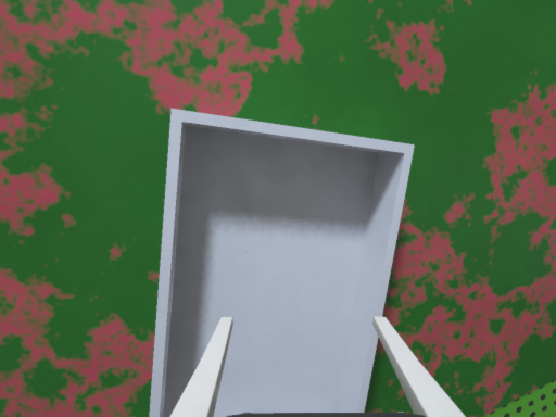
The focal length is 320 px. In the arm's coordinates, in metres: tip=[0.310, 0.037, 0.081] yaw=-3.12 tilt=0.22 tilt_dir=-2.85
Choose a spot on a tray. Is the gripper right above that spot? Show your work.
Tray: pixel (275, 262)
Where the gripper would land: (277, 274)
Offset right in the picture ≈ -0.001 m
Offset up in the picture ≈ 0.007 m
Picture right, in the arm's axes = (cos(yaw), sin(yaw)) = (cos(-3.12), sin(-3.12)) = (-1.000, -0.022)
Picture up, in the arm's axes = (-sin(yaw), cos(yaw)) = (0.022, -1.000)
Move = offset right × picture right + offset up × picture up = -0.001 × (-1.000, -0.022) + 0.007 × (0.022, -1.000) = (0.001, -0.007) m
Target = tip + move = (0.310, 0.037) + (0.001, -0.007) = (0.311, 0.030) m
Distance to move = √(0.001² + (-0.007)²) = 0.007 m
Lined up (within 0.02 m)? 0.007 < 0.02, so yes
